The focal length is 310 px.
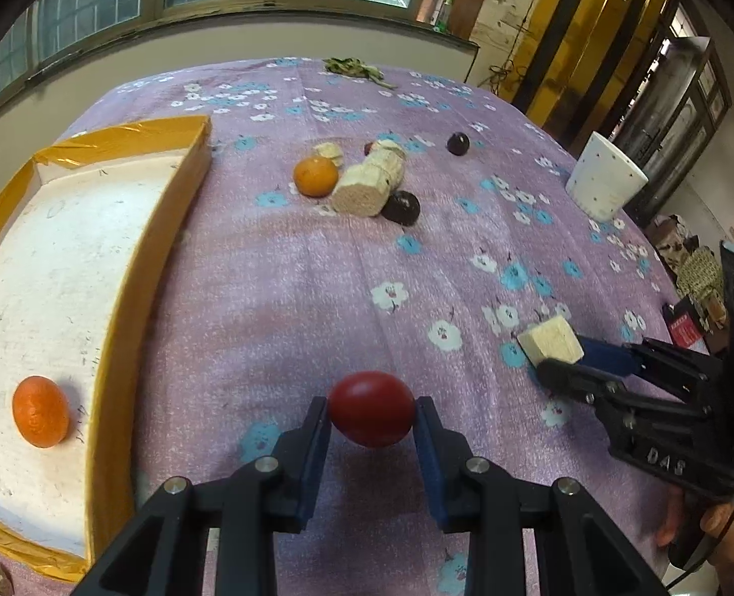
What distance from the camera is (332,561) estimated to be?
0.303ft

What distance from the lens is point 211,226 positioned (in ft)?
0.603

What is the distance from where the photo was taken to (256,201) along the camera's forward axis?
20.6 centimetres

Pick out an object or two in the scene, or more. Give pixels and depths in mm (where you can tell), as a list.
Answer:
- dark wooden cabinet (697, 93)
- cloth (294, 289): 168 mm
- tray (123, 300): 102 mm
- cup (604, 181): 291 mm

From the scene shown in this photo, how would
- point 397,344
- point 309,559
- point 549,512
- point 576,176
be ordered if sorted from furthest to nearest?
1. point 576,176
2. point 397,344
3. point 309,559
4. point 549,512

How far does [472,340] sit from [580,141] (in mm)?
1658

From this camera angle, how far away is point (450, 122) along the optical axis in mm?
390

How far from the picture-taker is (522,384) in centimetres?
16.0

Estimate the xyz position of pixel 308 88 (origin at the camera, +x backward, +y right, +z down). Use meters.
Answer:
(-0.375, -0.085, -0.310)

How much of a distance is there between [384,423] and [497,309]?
0.406ft

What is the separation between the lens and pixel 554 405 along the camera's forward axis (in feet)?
0.510

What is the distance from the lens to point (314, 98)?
0.349m

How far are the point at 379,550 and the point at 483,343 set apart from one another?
0.411 feet

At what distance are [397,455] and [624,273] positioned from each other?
0.345 m

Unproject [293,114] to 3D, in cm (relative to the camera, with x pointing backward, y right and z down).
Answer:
(-30.6, -8.4, -21.4)

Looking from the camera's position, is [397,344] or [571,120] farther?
[571,120]

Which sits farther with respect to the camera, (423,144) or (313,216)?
(423,144)

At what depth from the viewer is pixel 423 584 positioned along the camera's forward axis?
9.0cm
